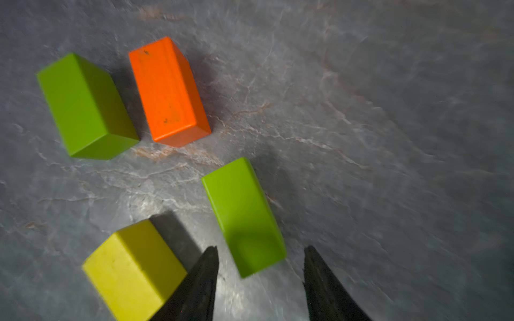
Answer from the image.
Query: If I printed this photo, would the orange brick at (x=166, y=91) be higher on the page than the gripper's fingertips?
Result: Yes.
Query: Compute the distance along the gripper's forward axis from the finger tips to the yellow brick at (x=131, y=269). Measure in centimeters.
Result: 0.6 cm from the fingertips.
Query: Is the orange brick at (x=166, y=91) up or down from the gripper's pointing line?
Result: Go up.
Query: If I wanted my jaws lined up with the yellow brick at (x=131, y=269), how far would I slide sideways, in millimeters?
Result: 77 mm to the left, roughly.
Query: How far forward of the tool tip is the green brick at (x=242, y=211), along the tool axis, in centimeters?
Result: I'd say 1.9 cm.
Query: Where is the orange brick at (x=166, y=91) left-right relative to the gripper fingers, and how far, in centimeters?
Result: Roughly 5.8 cm to the left.
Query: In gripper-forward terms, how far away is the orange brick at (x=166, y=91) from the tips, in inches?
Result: Still 2.2 in.
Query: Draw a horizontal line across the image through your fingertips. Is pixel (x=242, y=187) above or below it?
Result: In the image, pixel (x=242, y=187) is above the fingertips.
